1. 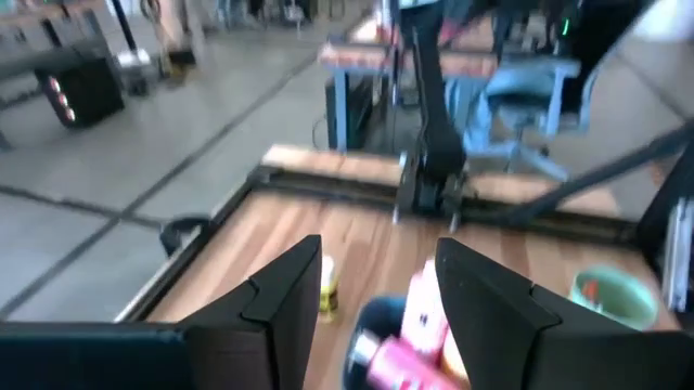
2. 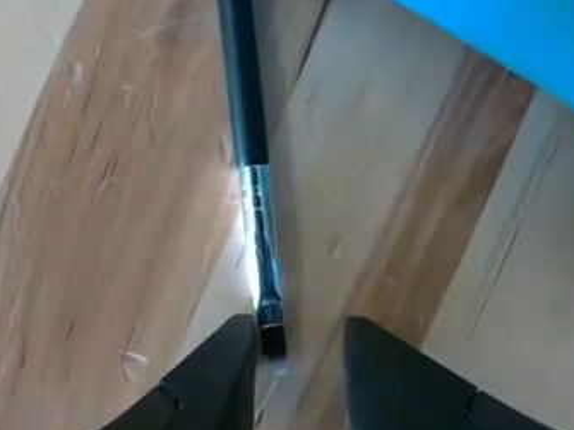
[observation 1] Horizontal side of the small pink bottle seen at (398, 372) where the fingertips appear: left
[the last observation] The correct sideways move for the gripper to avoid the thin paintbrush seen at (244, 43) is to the right.
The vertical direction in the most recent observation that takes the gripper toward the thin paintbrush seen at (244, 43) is up.
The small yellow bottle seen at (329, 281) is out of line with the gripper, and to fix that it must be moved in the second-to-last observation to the right.
